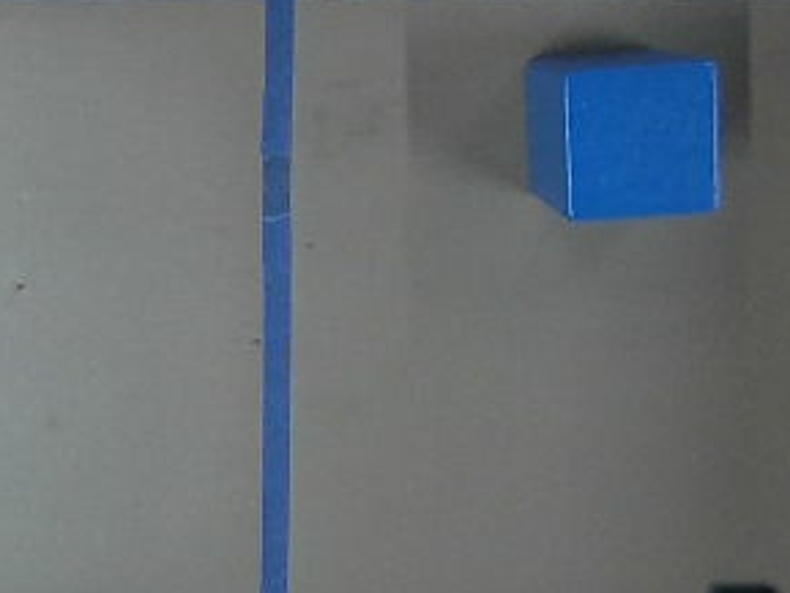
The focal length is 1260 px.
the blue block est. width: 6 cm
